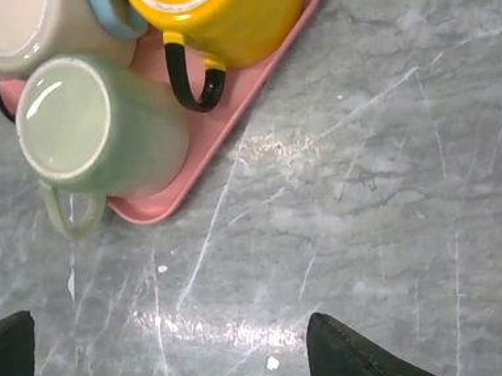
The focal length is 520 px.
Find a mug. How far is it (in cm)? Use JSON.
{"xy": [104, 133], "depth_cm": 29.6}
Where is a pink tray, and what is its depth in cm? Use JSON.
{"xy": [209, 128], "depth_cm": 36.2}
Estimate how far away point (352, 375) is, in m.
0.107
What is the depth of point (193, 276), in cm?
38.2
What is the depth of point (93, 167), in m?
0.303
